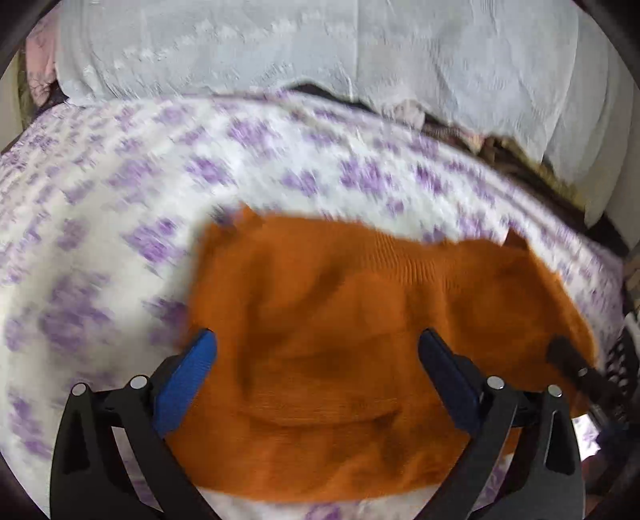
What's the distance to point x=175, y=215 from the camera position? About 7.0 inches.
How far does the orange knitted garment located at x=340, y=340 lie from the point of view of this shot? About 5.2 inches.
Point x=323, y=243 — depth? About 6.8 inches.
Calculate the distance from the orange knitted garment located at x=340, y=340 to point x=323, y=243. About 2.8 inches.
closer one? point x=294, y=471 / point x=245, y=203 Point x=294, y=471.
Tell me the distance between point x=131, y=244 and point x=175, y=215. About 1.8 inches.
